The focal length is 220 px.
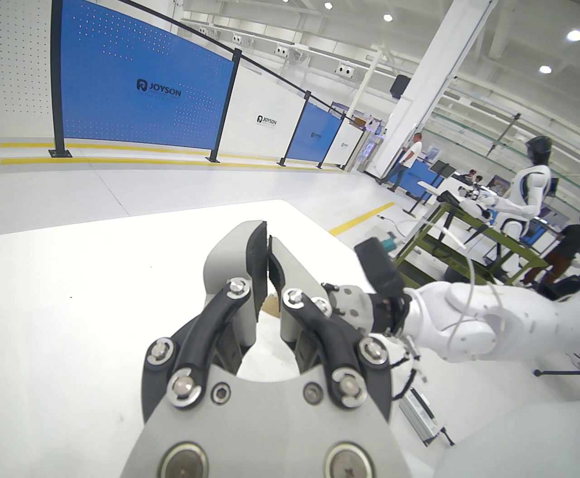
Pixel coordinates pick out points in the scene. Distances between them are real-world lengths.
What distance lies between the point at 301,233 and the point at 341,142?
175.66 inches

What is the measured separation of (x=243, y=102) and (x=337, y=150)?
8.856ft

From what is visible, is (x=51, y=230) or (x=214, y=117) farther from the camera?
(x=214, y=117)

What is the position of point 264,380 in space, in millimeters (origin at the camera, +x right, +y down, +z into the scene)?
(-15, 198, 306)

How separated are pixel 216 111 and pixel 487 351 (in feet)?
8.839

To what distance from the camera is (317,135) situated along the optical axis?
12.690 ft

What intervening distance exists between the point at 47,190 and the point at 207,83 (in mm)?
1633

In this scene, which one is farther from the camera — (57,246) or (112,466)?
(57,246)

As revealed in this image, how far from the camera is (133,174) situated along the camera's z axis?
5.526 ft

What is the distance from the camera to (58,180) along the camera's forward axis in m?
1.306

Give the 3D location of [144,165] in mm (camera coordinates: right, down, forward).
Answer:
(-1134, -663, 1839)

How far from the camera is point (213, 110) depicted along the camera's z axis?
224.1cm

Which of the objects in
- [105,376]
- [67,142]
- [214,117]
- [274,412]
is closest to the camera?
[274,412]

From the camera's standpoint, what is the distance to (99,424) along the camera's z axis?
203 millimetres

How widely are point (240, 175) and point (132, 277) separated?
2316 millimetres

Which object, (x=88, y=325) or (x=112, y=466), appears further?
(x=88, y=325)

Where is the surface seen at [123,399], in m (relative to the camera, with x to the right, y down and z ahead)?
(-0.170, 0.178, 0.229)

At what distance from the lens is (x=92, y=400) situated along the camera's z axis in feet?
0.708

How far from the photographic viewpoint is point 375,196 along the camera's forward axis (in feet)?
14.206

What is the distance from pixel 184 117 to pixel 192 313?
2309 millimetres

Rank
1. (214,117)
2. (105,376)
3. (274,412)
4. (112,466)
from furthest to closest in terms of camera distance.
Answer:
1. (214,117)
2. (105,376)
3. (112,466)
4. (274,412)

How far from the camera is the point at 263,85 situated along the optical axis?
2.494 metres

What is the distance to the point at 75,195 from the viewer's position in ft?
4.218
